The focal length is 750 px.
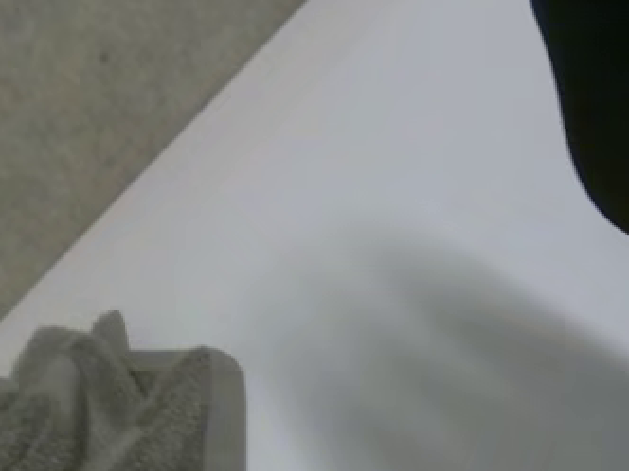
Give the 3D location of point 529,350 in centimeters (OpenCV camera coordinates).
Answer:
(7.0, 3.8, 26.4)

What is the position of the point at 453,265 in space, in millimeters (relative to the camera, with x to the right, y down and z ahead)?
(55, 12, 314)

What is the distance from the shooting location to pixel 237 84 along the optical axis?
669 mm

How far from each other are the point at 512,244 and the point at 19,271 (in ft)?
1.70

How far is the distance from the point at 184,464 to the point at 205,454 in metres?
0.01

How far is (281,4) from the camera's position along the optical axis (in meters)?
0.68

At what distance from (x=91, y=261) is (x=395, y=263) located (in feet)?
1.17

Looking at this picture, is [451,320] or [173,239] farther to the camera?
[173,239]

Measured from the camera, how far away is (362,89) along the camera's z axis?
1.552ft

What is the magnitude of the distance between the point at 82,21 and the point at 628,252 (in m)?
0.51

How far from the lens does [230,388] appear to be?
1.129ft

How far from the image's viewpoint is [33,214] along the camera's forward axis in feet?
2.18

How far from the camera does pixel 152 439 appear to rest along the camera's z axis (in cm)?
31.1

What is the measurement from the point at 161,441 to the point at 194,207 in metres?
0.25

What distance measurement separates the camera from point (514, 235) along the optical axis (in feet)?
0.99

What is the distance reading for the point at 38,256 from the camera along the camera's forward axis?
0.68 m

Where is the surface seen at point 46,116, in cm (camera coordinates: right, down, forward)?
(-24.0, -10.6, 63.8)

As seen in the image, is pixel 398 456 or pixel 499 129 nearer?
pixel 398 456

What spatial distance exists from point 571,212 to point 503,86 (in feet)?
0.34

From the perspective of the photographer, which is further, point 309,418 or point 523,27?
point 523,27

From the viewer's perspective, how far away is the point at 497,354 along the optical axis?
0.888 feet

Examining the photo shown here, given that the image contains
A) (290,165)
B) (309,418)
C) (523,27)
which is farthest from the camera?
(290,165)

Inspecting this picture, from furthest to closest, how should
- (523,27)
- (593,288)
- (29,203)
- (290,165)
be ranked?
(29,203)
(290,165)
(523,27)
(593,288)
